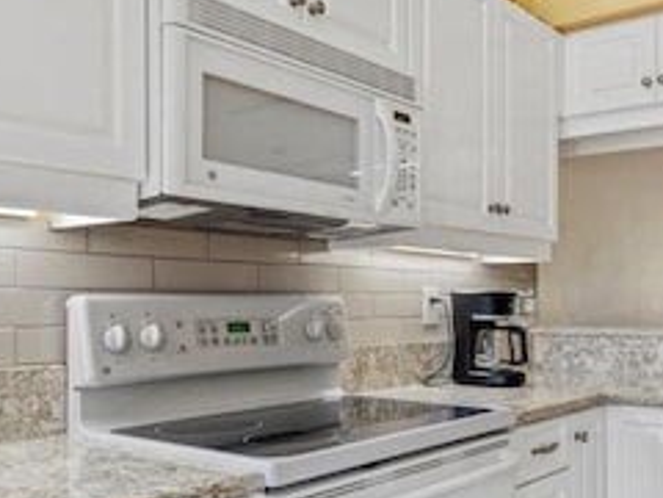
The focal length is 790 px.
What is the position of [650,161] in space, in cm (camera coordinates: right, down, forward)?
(158, -43, 371)

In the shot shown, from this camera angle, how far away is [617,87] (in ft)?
8.35

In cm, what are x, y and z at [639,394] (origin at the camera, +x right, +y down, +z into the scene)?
(92, 43, 221)

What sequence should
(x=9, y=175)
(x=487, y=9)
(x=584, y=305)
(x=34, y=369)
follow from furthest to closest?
(x=584, y=305) > (x=487, y=9) > (x=34, y=369) > (x=9, y=175)

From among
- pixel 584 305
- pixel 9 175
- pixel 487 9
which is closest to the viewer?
pixel 9 175

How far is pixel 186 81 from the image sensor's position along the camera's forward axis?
5.21ft

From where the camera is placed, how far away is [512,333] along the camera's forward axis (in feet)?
8.13

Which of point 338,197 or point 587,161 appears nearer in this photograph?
point 338,197

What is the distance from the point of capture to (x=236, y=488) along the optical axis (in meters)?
1.27

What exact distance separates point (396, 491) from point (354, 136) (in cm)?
82

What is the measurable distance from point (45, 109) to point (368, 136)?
0.71 meters

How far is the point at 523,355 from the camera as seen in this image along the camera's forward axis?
2514mm

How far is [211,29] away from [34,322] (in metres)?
0.68

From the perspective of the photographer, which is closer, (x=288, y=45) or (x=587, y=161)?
(x=288, y=45)

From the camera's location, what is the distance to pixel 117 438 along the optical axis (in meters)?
1.62

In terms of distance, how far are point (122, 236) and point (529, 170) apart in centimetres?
129

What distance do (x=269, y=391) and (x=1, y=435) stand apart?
2.05ft

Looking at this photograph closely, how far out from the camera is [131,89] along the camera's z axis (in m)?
1.56

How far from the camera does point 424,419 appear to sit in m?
1.75

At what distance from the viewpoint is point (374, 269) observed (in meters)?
2.47

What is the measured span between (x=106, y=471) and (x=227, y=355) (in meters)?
0.57

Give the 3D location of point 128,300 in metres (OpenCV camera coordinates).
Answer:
(-0.41, 0.12, 1.79)
